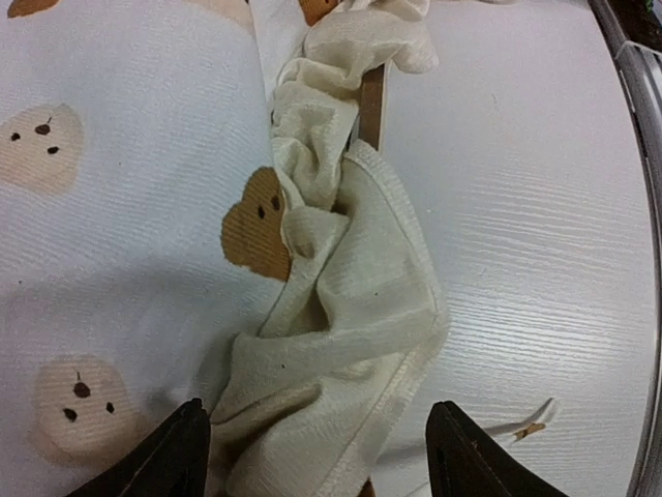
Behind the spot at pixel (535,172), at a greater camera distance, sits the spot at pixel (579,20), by 1.7 inches.
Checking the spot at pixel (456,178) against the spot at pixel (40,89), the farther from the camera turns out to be the spot at pixel (456,178).
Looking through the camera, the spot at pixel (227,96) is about 3.6 inches away.
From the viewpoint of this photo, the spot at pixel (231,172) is 3.6 inches away.
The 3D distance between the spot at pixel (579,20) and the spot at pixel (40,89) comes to 18.6 inches.
